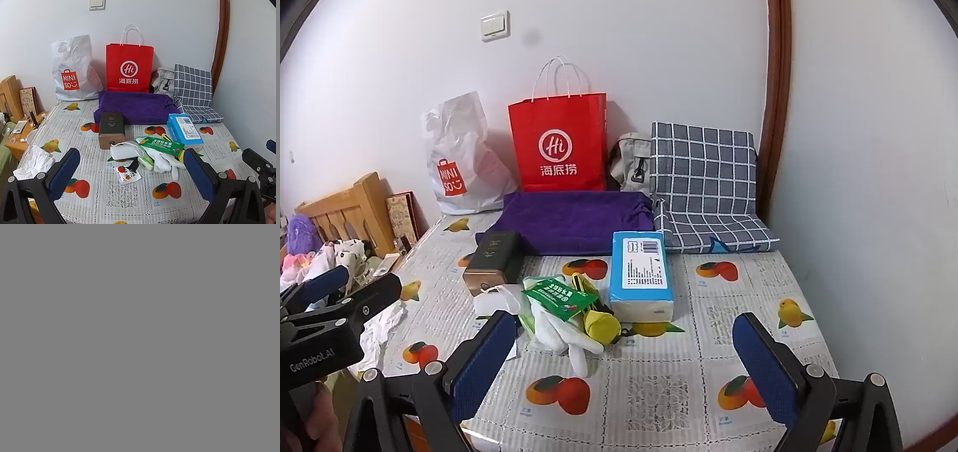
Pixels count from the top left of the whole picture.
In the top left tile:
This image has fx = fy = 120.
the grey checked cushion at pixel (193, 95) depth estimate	62.0 cm
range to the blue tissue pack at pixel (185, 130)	40.3 cm
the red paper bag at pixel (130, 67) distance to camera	57.6 cm
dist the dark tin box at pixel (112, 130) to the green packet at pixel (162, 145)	15.4 cm
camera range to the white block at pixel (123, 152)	32.4 cm
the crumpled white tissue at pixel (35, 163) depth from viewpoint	26.0 cm
